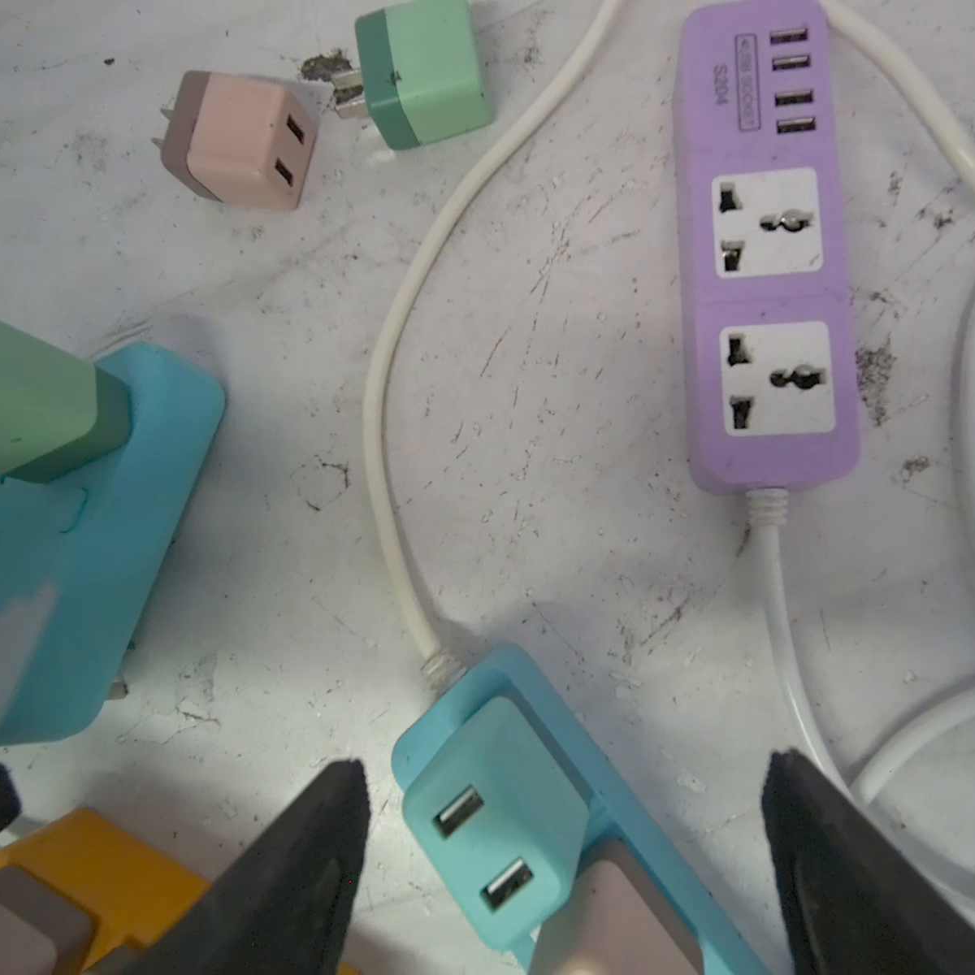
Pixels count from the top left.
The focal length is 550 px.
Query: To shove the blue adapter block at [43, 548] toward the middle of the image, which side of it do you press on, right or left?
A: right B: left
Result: B
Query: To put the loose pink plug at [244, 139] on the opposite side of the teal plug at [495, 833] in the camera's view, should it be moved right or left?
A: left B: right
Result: B
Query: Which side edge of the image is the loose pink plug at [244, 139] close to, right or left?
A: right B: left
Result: B
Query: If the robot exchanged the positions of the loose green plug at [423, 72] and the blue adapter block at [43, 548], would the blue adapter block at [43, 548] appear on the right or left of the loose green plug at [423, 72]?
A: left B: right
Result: B
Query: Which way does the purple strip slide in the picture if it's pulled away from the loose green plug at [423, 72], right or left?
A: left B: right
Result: B
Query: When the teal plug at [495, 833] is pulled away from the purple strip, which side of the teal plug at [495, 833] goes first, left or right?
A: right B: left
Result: B
